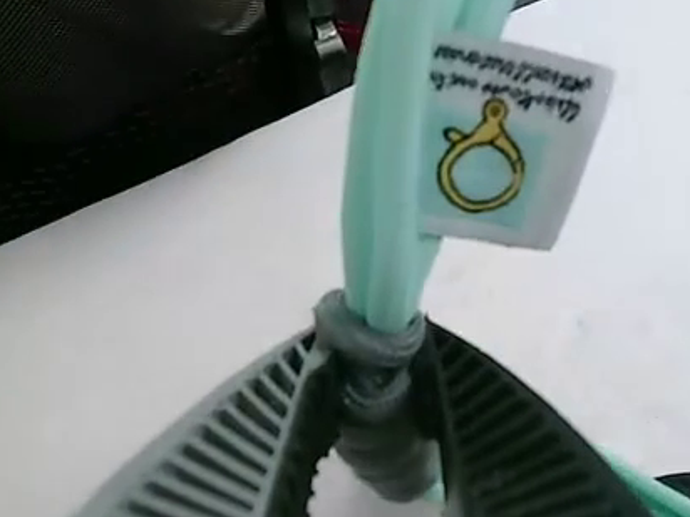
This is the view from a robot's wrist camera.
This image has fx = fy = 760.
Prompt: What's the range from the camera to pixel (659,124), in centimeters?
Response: 58.7 cm.

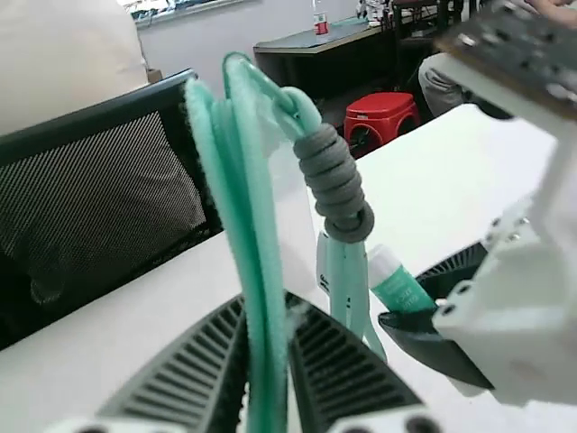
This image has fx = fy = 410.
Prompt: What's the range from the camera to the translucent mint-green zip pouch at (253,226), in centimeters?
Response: 10.3 cm.

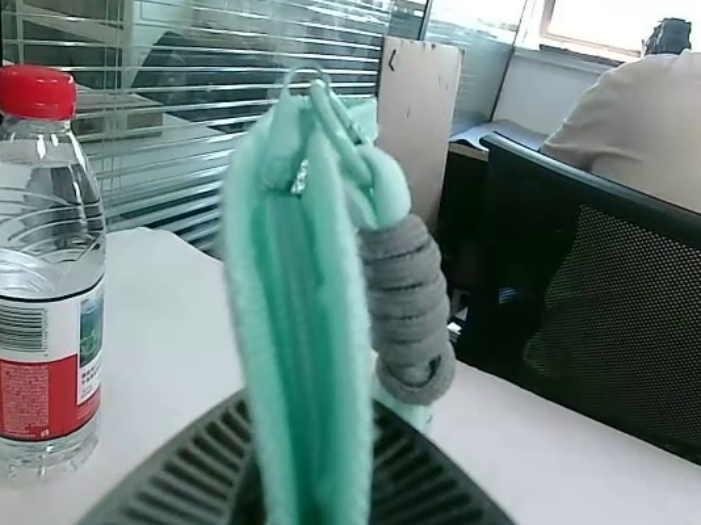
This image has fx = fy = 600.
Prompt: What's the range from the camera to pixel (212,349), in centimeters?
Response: 44.2 cm.

